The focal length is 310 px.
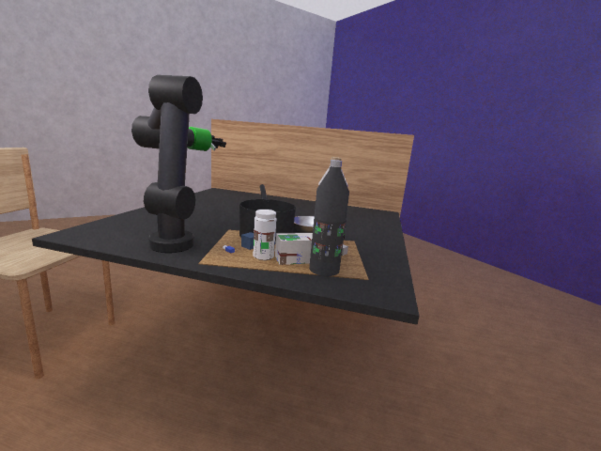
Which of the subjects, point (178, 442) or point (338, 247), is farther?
point (178, 442)

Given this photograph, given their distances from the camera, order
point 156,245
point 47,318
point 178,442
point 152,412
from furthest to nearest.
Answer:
point 47,318, point 152,412, point 178,442, point 156,245

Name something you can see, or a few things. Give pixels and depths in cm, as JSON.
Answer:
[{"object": "jar", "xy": [264, 234], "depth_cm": 90.7}, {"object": "box", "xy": [293, 248], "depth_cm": 91.3}, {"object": "bottle", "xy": [330, 222], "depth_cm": 82.5}]

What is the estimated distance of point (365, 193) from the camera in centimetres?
175.6

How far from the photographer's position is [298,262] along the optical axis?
0.931 metres

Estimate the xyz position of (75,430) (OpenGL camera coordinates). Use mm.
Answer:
(-756, -690, -1058)

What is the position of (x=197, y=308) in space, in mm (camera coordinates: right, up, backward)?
(-594, -480, -1817)

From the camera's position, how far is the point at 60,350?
4.615 ft

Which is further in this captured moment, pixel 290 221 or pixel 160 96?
pixel 290 221

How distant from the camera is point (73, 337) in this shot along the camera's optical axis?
1496mm

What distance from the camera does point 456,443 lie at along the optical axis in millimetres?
1126

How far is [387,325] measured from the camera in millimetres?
1809

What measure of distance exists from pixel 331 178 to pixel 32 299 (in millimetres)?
1935

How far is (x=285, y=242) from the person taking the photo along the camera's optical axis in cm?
90.0

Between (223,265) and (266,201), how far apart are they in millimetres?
405

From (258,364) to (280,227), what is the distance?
0.729 meters

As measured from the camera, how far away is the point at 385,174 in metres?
1.704

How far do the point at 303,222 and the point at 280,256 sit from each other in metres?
0.411
